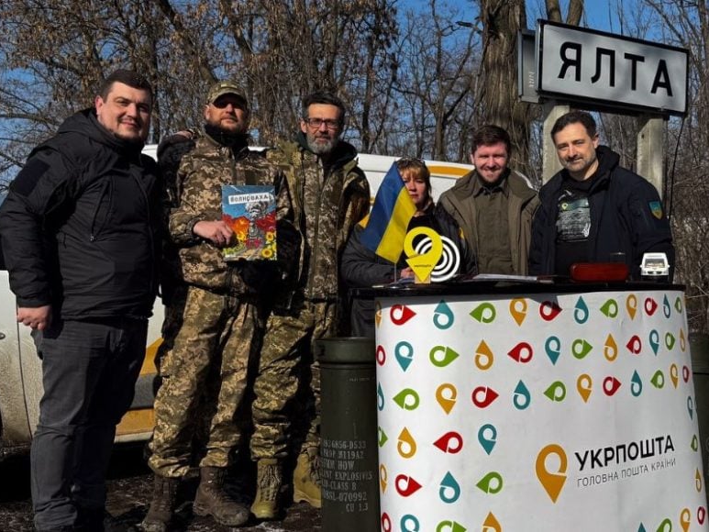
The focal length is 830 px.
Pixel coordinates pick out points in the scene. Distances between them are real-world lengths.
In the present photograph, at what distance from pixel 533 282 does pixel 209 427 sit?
6.98 ft

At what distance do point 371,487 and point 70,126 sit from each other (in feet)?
6.36

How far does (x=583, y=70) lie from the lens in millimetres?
4213

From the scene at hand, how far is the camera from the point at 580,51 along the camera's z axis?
13.7ft

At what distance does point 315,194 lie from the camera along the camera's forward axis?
13.6 feet

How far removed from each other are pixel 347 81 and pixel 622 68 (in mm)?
8160

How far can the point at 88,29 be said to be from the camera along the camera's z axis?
13.7 metres

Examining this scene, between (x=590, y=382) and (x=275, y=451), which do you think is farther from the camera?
(x=275, y=451)

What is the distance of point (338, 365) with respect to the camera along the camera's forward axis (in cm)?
292

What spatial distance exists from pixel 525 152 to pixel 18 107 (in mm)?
14621

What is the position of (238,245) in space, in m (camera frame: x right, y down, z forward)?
(-0.52, -0.09, 3.74)

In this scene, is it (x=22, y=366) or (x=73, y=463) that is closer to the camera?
(x=73, y=463)

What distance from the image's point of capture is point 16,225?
320 centimetres

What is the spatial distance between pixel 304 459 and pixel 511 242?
1.60 metres

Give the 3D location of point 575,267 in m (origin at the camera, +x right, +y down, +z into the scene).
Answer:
(0.76, 0.00, 2.83)

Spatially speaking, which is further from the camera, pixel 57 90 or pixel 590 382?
pixel 57 90

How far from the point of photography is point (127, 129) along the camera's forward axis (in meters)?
3.48

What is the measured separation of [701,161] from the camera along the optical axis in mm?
6871

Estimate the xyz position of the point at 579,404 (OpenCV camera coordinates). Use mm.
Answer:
(748, 460, 2739)

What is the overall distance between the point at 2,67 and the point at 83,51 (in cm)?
369

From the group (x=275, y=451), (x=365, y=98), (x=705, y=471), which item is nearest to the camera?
(x=705, y=471)

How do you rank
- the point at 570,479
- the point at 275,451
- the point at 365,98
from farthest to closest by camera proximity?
the point at 365,98 → the point at 275,451 → the point at 570,479

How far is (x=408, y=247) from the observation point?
2783 mm
